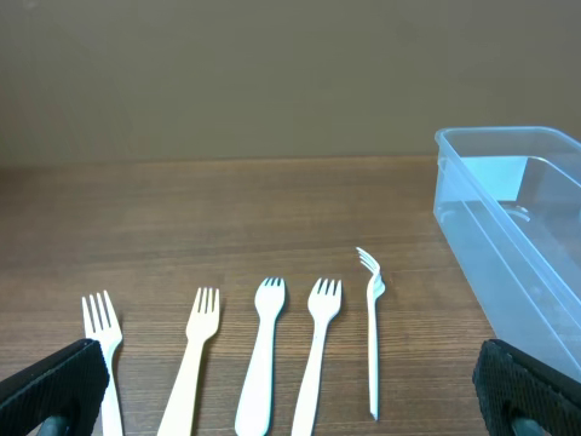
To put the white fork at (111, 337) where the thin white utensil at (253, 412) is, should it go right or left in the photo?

right

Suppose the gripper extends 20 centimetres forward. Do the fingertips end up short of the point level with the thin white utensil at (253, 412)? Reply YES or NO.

NO

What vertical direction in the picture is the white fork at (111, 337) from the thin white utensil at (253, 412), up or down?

up

